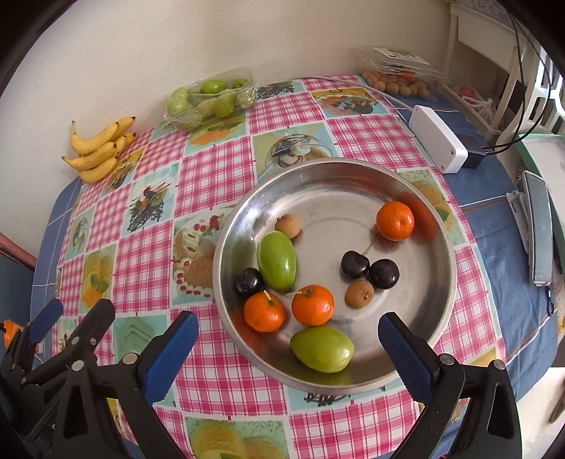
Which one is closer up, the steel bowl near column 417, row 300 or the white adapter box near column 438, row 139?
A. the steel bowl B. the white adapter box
A. the steel bowl

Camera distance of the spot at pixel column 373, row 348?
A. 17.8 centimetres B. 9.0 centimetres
A. 17.8 centimetres

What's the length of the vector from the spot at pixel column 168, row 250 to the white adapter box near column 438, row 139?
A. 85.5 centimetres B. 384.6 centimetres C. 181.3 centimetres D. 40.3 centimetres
D. 40.3 centimetres

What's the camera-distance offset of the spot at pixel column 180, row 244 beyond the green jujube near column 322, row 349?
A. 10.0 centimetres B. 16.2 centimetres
A. 10.0 centimetres

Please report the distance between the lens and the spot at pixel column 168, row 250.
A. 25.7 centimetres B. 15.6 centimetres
A. 25.7 centimetres

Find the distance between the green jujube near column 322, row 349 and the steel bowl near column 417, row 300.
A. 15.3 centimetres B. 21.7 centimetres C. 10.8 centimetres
C. 10.8 centimetres

